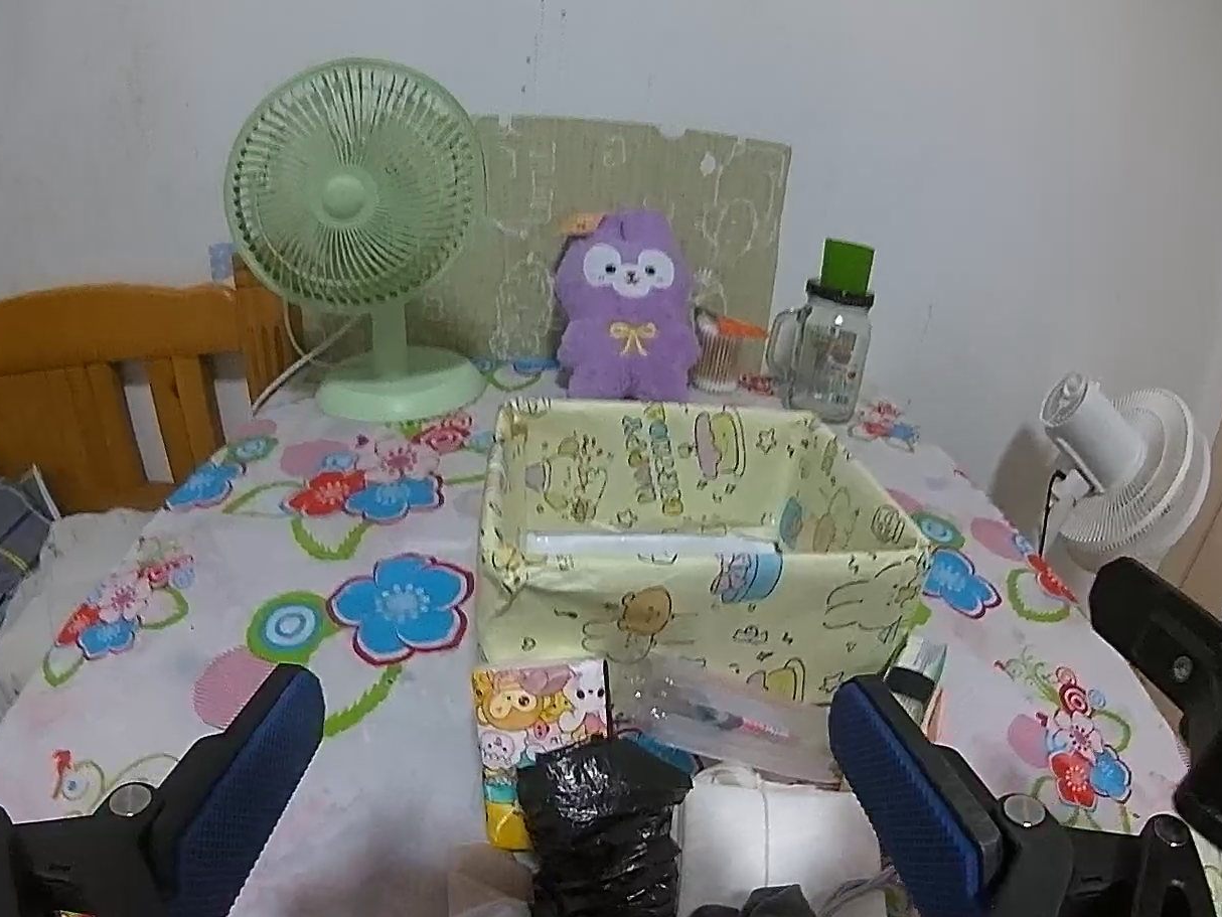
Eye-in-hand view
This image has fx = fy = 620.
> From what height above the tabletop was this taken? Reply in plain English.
It's 23.4 cm up.
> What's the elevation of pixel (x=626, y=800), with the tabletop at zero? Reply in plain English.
It's 5.4 cm up.
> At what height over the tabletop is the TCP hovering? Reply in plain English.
I'd estimate 13.7 cm.
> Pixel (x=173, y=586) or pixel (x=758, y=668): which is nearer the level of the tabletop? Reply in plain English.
Pixel (x=173, y=586) is lower.
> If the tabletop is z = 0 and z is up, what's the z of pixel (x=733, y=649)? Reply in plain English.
It's 5.2 cm up.
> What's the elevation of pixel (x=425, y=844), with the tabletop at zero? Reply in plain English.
It's 0.0 cm up.
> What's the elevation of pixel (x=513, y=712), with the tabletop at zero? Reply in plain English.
Its height is 5.3 cm.
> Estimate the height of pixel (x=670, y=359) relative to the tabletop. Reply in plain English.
Its height is 5.0 cm.
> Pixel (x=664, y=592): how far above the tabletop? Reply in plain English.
It's 8.8 cm up.
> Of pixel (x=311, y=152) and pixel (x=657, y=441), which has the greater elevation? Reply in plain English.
Pixel (x=311, y=152) is higher.
